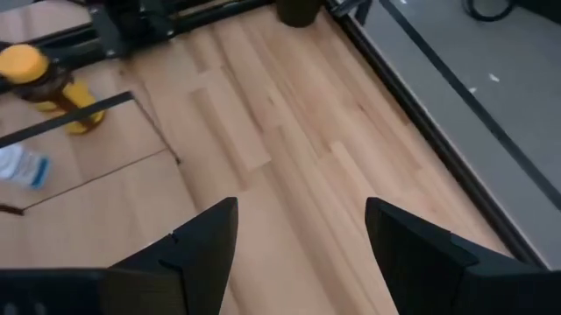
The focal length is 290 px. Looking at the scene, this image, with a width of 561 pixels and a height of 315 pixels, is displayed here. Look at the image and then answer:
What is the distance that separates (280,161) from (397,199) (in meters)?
0.195

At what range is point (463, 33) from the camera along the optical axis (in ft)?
5.741

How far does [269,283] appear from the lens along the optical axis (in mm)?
394

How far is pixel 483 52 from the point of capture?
170.5 centimetres

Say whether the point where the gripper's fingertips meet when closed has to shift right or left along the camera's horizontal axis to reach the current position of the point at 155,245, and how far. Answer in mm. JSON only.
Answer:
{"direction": "left", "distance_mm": 40}

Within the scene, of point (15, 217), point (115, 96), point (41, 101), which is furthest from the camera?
point (15, 217)

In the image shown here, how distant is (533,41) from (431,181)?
6.531 feet

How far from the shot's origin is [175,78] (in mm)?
508

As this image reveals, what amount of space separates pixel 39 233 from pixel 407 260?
447mm

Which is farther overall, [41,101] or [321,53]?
[321,53]

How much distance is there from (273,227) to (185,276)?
371 mm

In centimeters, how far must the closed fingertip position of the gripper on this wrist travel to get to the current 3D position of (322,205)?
33.9

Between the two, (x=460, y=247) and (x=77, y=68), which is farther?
(x=77, y=68)

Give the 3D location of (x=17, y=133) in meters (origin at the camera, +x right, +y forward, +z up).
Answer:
(-0.242, 0.262, 0.024)

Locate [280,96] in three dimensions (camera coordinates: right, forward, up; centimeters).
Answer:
(0.4, 50.7, 11.0)

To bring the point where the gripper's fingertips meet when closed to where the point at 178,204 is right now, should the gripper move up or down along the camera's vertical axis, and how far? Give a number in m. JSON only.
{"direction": "down", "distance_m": 0.043}

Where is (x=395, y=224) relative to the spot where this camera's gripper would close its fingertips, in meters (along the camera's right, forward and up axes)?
(0.024, -0.025, -0.001)

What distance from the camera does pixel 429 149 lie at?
48.4cm

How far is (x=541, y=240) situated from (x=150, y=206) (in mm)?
1722

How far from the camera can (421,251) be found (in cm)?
7.3

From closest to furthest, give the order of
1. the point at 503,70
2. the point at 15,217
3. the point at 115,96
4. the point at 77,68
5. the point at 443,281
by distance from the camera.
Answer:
the point at 443,281
the point at 115,96
the point at 15,217
the point at 77,68
the point at 503,70

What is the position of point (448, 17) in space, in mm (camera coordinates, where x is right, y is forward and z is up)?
(1073, 1794, 895)

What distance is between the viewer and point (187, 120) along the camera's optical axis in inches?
18.87

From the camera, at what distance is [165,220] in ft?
1.235

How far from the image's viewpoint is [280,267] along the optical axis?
0.403 metres

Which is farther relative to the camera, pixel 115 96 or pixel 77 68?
pixel 77 68

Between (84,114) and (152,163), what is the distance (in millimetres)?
137
